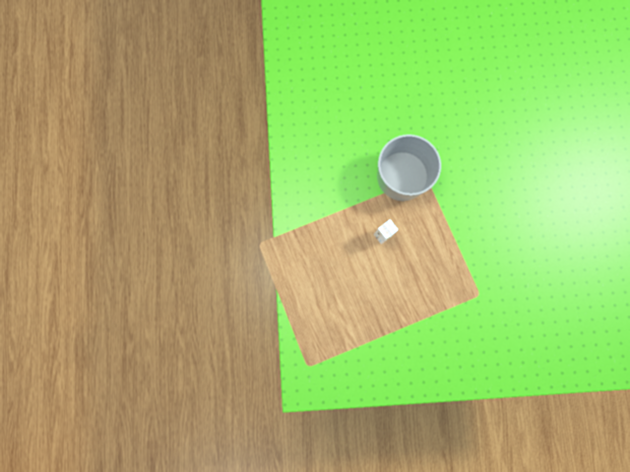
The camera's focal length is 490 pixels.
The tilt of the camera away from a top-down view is 9°.
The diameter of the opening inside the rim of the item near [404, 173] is 11.6 cm.
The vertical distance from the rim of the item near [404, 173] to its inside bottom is 7.8 cm.
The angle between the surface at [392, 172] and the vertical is 90°.
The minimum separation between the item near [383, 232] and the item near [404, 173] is 5.4 cm.
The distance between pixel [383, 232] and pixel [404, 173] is 16.5 cm.
